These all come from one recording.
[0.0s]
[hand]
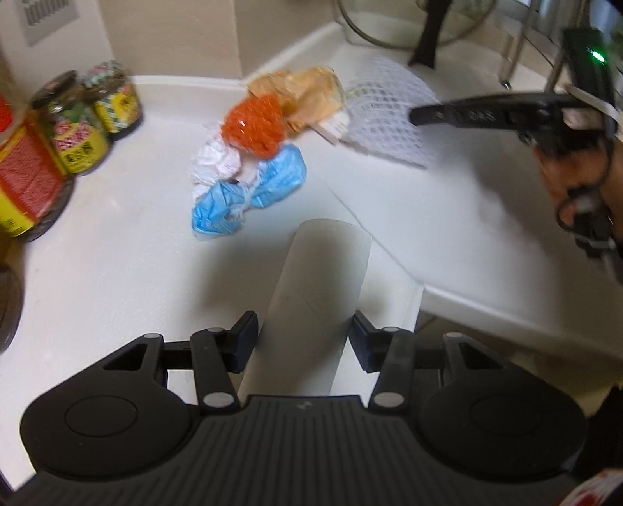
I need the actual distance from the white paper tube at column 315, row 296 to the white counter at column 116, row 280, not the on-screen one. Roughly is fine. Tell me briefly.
About 18 cm, straight-line.
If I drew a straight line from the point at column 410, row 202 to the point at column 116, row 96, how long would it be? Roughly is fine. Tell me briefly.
Roughly 36 cm in a straight line.
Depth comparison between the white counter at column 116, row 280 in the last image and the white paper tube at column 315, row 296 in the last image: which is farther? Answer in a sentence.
The white counter lies farther out.
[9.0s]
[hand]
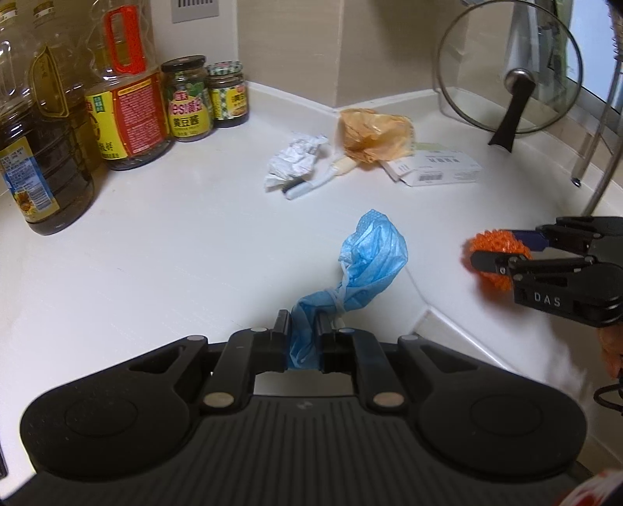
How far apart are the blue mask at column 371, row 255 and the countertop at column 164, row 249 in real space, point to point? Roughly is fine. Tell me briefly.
Just about 19 cm.
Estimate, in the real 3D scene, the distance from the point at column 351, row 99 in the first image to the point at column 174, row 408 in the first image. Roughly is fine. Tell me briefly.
31 cm
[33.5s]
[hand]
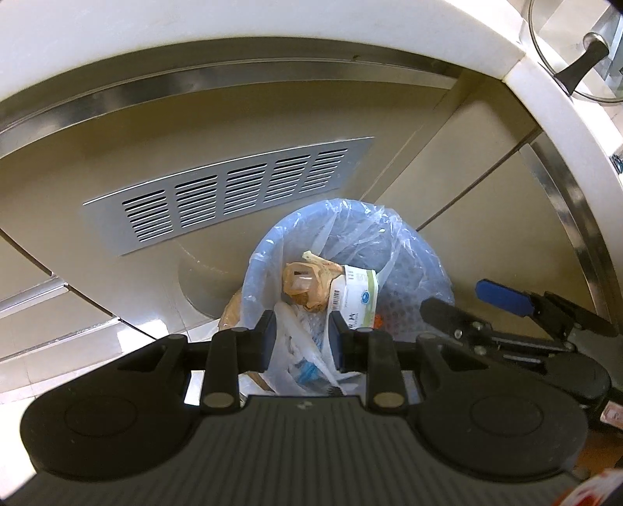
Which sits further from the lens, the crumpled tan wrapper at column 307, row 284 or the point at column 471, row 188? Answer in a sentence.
I think the crumpled tan wrapper at column 307, row 284.
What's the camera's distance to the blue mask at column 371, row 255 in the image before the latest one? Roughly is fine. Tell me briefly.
About 16 cm.
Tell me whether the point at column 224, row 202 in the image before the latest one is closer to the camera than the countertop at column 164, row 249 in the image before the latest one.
No.
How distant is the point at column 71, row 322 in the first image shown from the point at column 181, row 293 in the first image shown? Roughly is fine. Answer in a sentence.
I'd say 11 cm.
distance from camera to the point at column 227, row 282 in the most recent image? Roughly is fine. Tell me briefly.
Estimated at 39 cm.
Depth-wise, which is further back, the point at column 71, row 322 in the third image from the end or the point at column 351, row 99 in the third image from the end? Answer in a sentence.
The point at column 351, row 99 in the third image from the end sits farther back.
